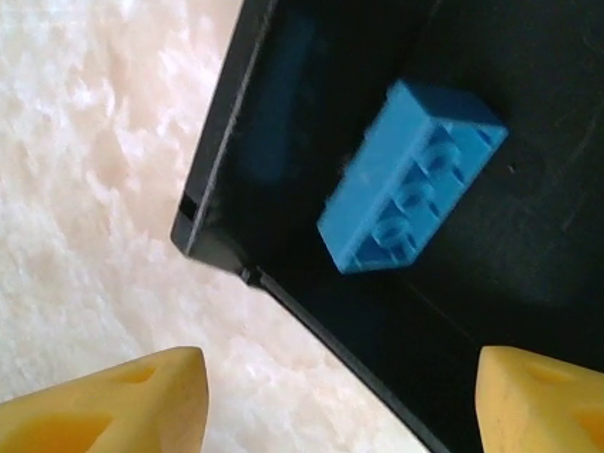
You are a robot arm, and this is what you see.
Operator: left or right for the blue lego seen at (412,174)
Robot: Right.
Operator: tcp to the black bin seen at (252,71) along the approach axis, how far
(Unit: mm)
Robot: 61 mm.
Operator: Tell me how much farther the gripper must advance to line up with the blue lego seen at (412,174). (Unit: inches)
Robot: 3.2 in.
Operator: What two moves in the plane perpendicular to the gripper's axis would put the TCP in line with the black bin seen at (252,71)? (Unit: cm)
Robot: 2.1 cm left and 3.4 cm up.
